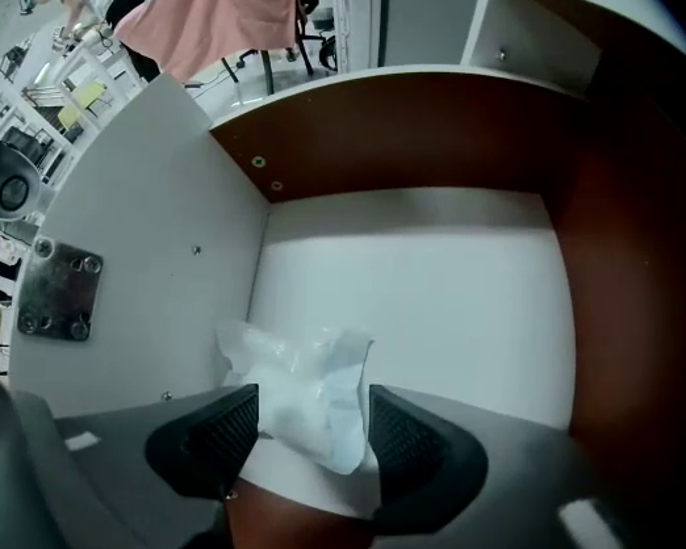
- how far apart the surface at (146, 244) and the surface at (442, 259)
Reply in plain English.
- The vector from the surface at (146, 244) to the surface at (442, 259) has a length of 0.201 meters.
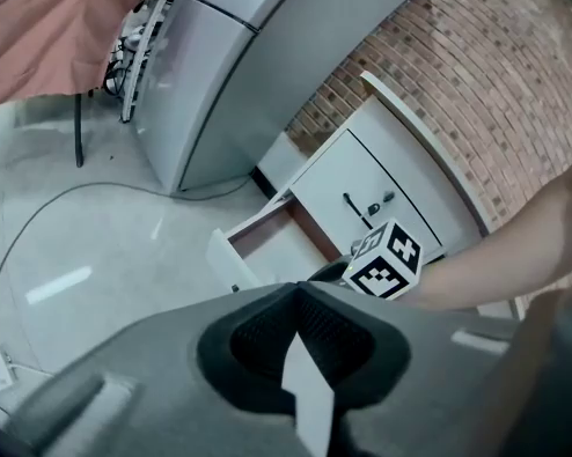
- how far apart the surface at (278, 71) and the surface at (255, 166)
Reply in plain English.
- The vector from the surface at (278, 71) to the surface at (255, 166) has a length of 0.645 meters.
